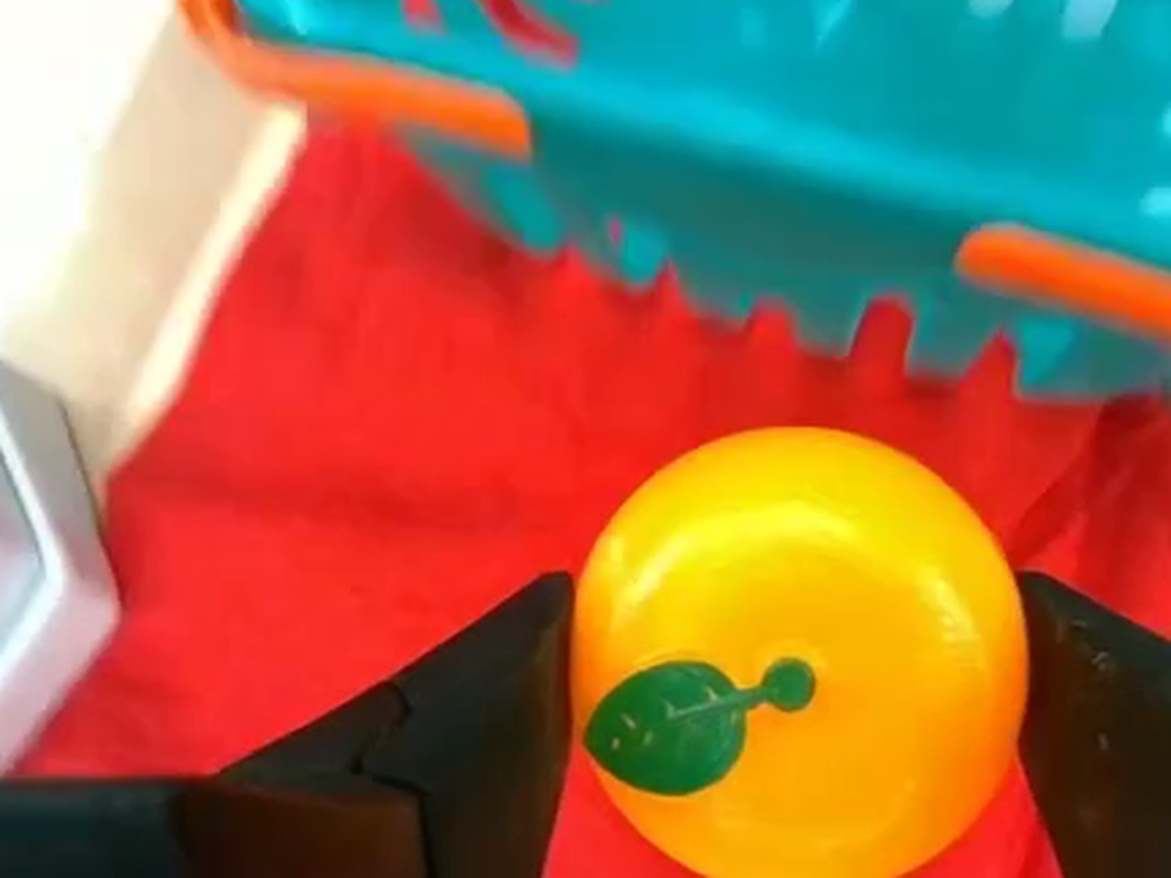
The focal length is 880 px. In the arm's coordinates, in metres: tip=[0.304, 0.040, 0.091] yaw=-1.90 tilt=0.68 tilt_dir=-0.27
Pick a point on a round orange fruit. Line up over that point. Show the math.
Round orange fruit: at (797, 637)
Where the gripper would land: (787, 623)
Offset right in the picture: about 0.001 m
Offset up in the picture: about -0.005 m
Picture right, in the arm's axes = (cos(yaw), sin(yaw)) = (cos(-1.90), sin(-1.90)) = (-0.323, -0.946)
Picture up, in the arm's axes = (-sin(yaw), cos(yaw)) = (0.946, -0.323)
Move = offset right * picture right + offset up * picture up = 0.001 * (-0.323, -0.946) + (-0.005) * (0.946, -0.323) = (-0.005, 0.001) m
Goal = tip + move = (0.304, 0.040) + (-0.005, 0.001) = (0.299, 0.041) m
Distance to move = sqrt((-0.005)^2 + 0.001^2) = 0.005 m
Lined up before moving (within 0.02 m)? 0.005 < 0.02, so yes
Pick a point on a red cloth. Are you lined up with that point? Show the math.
Red cloth: at (441, 395)
Where the gripper would land: (787, 623)
Offset right in the picture: about -0.081 m
Offset up in the picture: about 0.073 m
Picture right, in the arm's axes = (cos(yaw), sin(yaw)) = (cos(-1.90), sin(-1.90)) = (-0.323, -0.946)
Picture up, in the arm's axes = (-sin(yaw), cos(yaw)) = (0.946, -0.323)
Move = offset right * picture right + offset up * picture up = -0.081 * (-0.323, -0.946) + 0.073 * (0.946, -0.323) = (0.095, 0.053) m
Goal = tip + move = (0.304, 0.040) + (0.095, 0.053) = (0.399, 0.093) m
Distance to move = sqrt(0.095^2 + 0.053^2) = 0.109 m
Lined up (within 0.02 m)? 0.109 >= 0.02, so no
